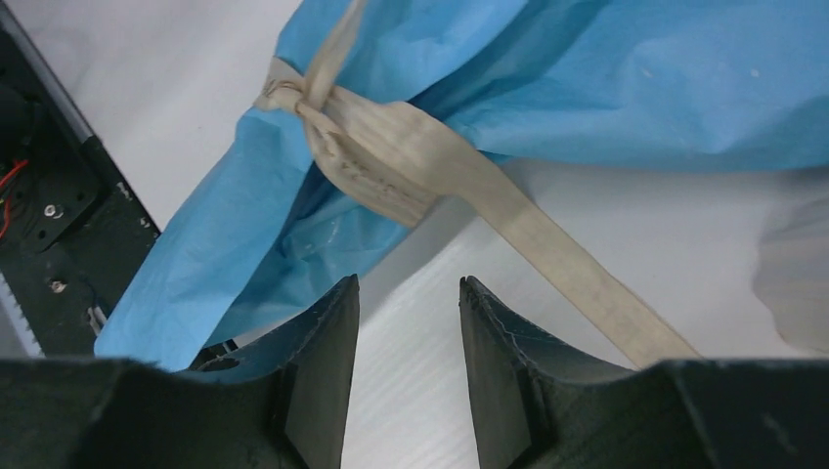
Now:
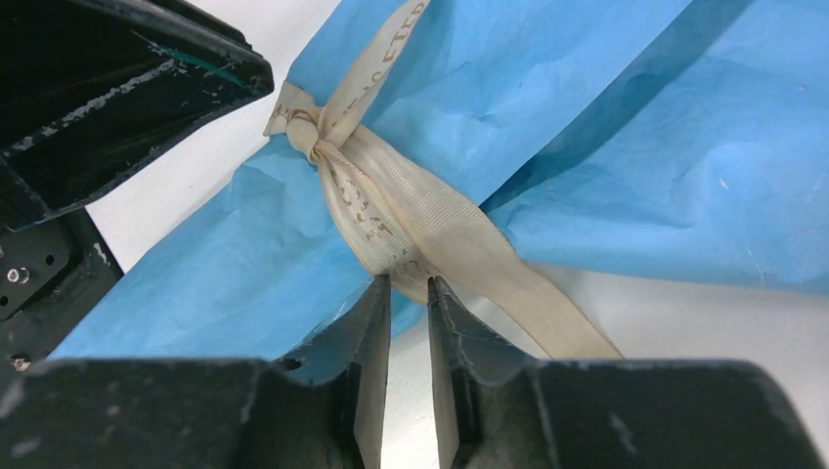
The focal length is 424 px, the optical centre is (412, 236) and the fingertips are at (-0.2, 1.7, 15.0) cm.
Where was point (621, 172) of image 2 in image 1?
[566, 79]
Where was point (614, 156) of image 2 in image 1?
[560, 68]
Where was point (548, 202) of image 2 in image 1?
[506, 105]
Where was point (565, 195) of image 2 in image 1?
[520, 99]
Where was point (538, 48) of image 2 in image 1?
out of view
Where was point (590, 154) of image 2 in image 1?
[543, 73]
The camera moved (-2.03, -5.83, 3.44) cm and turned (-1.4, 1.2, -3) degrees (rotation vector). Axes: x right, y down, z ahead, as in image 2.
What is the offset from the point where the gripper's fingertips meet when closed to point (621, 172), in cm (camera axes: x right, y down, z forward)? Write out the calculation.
Same point in image 1: (566, 79)
Lens distortion: small
With the camera's turn undone = (566, 79) rotated by (1.4, -1.2, 3) degrees = (566, 76)
Shift in y = 76 - 172 = -96 px
Pixels from centre = 76 - 236 = -160 px
Depth = (focal length · move down - pixels from centre · move ahead) / shift = (424 · (-5.83) - (-160) · 3.44) / (-96) = (-2471.92 - (-550.4)) / (-96) = -1921.52 / (-96) = 20.0 cm
Right of the camera = (x - centre x) · depth / focal length = (621 - 412) · 20.0 / 424 = 9.9 cm
Down from the camera = (y - centre y) · depth / focal length = (172 - 236) · 20.0 / 424 = -3.0 cm
From the fingertips = (right, down, depth) - fingertips = (9.9, -3.0, 20.0) - (-0.2, 1.7, 15.0) = (10.1, -4.7, 5.0) cm
Between the fingers? no
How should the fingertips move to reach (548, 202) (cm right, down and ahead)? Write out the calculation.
Same point in image 1: (506, 105)
Lens distortion: small
With the camera's turn undone = (506, 105) rotated by (1.4, -1.2, 3) degrees = (504, 99)
Shift in y = 99 - 202 = -103 px
Pixels from centre = 99 - 236 = -137 px
Depth = (focal length · move down - pixels from centre · move ahead) / shift = (424 · (-5.83) - (-137) · 3.44) / (-103) = (-2471.92 - (-471.28)) / (-103) = -2000.64 / (-103) = 19.4 cm
Right of the camera = (x - centre x) · depth / focal length = (548 - 412) · 19.4 / 424 = 6.2 cm
Down from the camera = (y - centre y) · depth / focal length = (202 - 236) · 19.4 / 424 = -1.6 cm
From the fingertips = (right, down, depth) - fingertips = (6.2, -1.6, 19.4) - (-0.2, 1.7, 15.0) = (6.4, -3.3, 4.4) cm
Between the fingers? no
